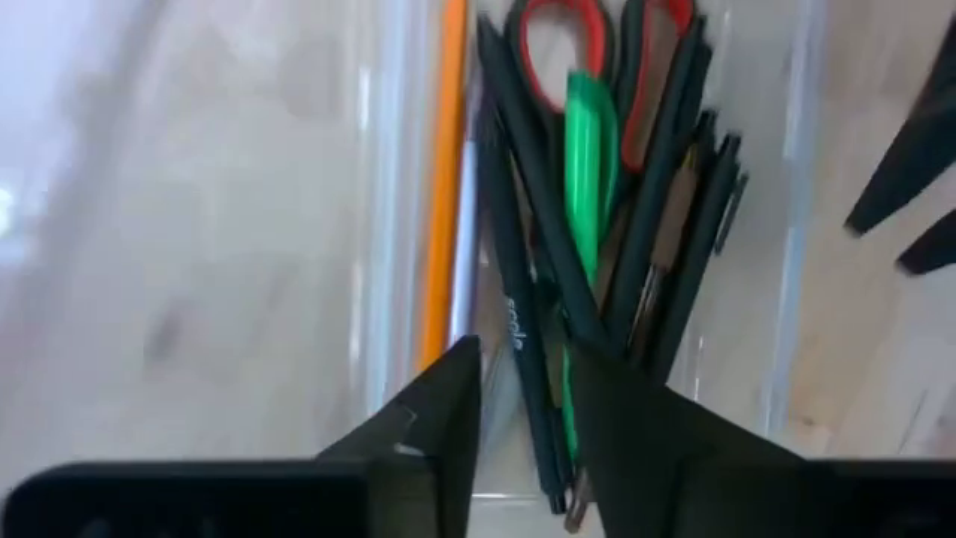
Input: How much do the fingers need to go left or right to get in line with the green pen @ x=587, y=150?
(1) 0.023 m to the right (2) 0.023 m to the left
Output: 1
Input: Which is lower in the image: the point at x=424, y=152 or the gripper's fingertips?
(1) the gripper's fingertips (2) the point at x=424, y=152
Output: 1
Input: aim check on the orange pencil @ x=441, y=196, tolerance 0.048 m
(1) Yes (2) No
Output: 1
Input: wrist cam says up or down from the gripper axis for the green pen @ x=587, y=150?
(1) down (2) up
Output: 2
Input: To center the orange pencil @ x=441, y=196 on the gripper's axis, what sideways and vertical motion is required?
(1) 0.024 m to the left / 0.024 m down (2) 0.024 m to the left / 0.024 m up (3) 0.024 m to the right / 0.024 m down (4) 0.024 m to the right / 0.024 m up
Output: 2
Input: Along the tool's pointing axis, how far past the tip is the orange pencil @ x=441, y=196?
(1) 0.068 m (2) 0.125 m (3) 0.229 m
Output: 1
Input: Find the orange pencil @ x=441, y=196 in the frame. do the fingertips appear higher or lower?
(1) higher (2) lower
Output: 2
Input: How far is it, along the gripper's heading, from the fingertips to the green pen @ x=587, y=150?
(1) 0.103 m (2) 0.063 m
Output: 2
